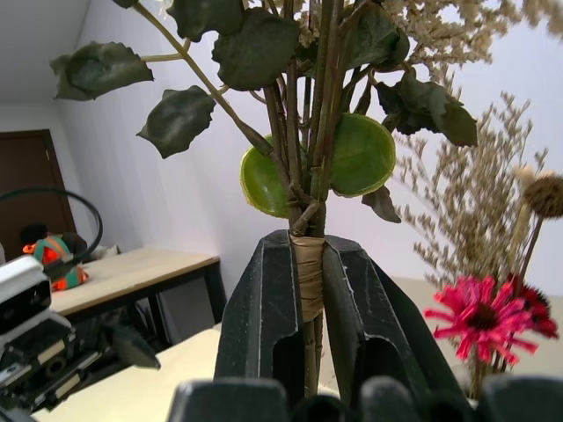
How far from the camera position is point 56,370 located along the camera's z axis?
25.8 cm

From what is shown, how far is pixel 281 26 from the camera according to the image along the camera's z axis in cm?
8.9

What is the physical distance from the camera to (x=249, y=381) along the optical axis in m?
0.05

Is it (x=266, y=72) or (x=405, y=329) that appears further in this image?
(x=266, y=72)

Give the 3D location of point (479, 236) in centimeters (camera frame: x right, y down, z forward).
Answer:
(14.6, 1.8, 24.8)

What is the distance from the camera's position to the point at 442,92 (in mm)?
109

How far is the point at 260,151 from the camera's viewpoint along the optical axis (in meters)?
0.10

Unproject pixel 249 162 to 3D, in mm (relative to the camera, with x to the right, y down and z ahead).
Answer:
(-8, -14, 103)

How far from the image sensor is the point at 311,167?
96 millimetres

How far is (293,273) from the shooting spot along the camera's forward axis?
75mm

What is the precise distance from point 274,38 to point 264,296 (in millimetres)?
65

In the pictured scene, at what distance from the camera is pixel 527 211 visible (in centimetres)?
23.1

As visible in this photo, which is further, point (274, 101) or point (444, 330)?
point (444, 330)

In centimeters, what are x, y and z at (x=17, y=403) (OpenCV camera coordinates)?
(-17.5, 13.0, 23.1)

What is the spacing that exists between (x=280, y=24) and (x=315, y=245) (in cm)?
5.9

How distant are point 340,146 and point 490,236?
20.0cm

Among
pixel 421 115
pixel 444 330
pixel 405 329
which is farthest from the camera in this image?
pixel 444 330

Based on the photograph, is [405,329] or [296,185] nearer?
[405,329]

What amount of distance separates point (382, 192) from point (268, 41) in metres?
0.06

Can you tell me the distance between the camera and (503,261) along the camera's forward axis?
0.23 m

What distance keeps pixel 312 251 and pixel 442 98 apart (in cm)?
6.4

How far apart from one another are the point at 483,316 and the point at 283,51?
0.21 meters

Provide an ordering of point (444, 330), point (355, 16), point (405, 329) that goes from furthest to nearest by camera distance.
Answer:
1. point (444, 330)
2. point (355, 16)
3. point (405, 329)
